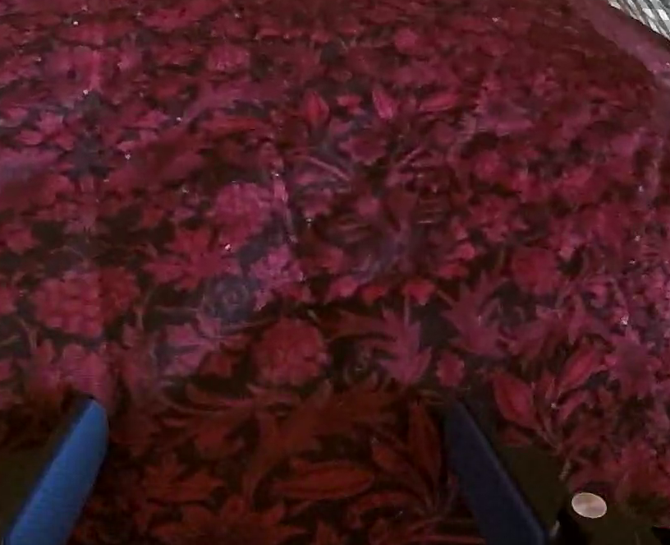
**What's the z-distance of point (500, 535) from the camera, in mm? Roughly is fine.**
80

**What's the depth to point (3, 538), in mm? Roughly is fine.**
54

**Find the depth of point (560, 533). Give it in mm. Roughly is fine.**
68

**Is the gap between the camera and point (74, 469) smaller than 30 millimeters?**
no

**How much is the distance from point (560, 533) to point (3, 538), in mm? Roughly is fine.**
85

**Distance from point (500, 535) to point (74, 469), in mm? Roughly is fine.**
79

